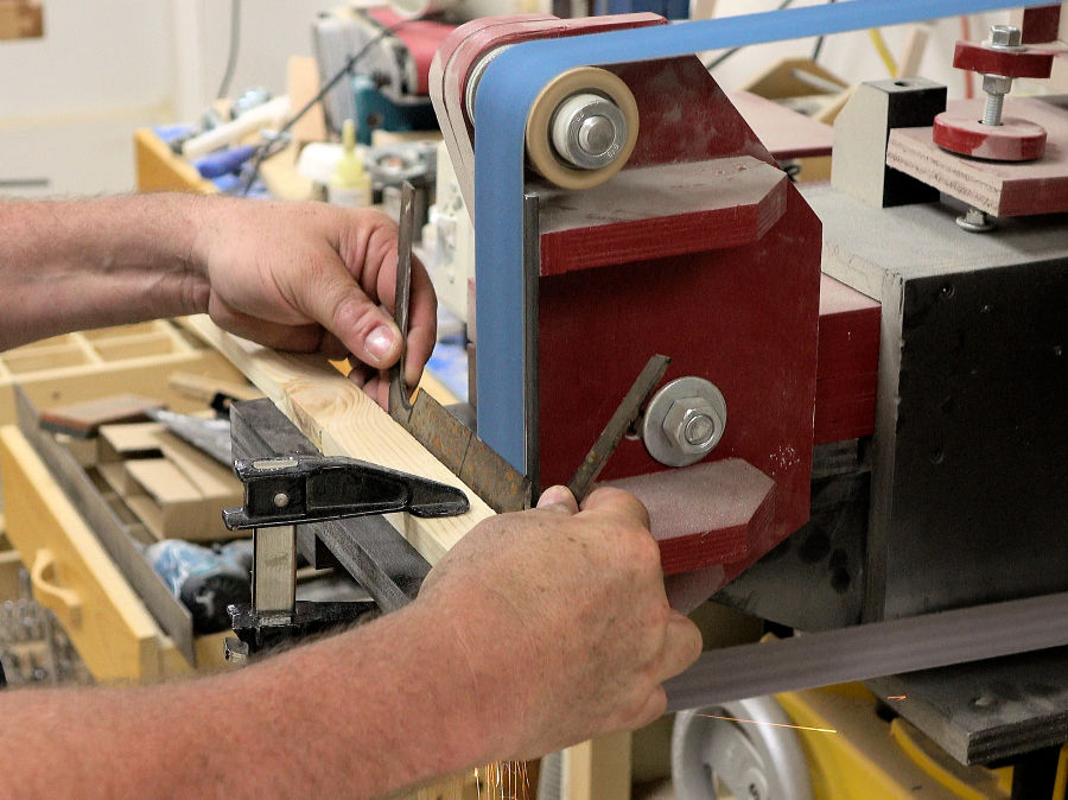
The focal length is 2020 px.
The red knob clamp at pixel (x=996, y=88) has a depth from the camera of 106.0 centimetres.
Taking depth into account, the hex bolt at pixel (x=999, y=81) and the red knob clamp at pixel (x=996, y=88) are 0.5 centimetres apart.
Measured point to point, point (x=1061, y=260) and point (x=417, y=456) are 34.1 centimetres apart.
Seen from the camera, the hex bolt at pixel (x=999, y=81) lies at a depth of 105.5 centimetres.
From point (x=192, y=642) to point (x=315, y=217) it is 49.4 centimetres.
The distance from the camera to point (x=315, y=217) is 115.4 centimetres.
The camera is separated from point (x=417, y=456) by 101.8 centimetres.
